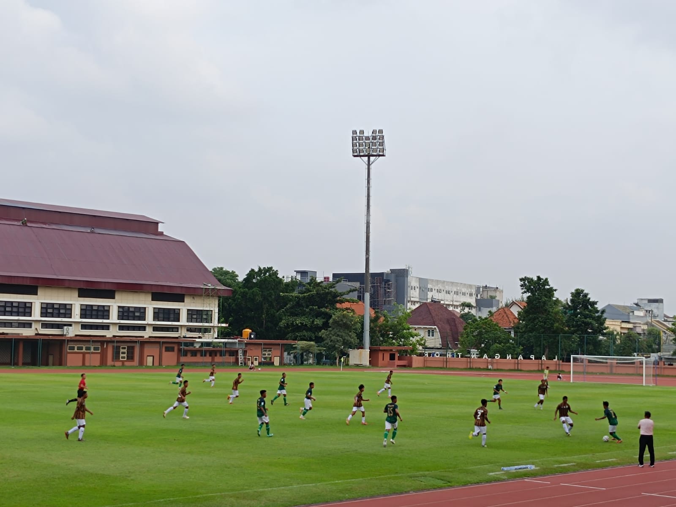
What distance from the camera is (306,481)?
22719 mm

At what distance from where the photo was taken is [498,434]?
1342 inches

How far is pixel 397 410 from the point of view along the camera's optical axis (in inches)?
1183

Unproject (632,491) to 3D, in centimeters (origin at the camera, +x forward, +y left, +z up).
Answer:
(2233, -791, -639)

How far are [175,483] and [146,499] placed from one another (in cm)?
212

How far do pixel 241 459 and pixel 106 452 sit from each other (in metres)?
4.39

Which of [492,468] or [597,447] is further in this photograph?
[597,447]

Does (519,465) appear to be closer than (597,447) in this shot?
Yes

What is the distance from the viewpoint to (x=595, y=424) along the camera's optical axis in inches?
1532

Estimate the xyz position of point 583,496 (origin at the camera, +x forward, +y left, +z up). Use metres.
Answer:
(21.45, -6.34, -6.27)

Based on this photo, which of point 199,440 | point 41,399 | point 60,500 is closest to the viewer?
point 60,500

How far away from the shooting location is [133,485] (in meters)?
21.4

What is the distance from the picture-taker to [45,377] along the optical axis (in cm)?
6506

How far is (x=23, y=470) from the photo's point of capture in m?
22.8

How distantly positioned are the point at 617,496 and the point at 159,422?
19.7m

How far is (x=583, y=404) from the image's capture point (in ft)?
166

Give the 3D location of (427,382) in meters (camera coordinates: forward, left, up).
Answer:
(69.88, -7.55, -10.89)

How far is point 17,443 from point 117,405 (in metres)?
13.8

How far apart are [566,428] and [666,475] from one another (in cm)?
943

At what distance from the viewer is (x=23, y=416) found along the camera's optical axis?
35.3 meters

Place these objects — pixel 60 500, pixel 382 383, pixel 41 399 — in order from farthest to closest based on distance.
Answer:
pixel 382 383 → pixel 41 399 → pixel 60 500

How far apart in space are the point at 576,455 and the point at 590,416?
15081 mm

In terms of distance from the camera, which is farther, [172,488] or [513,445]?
[513,445]
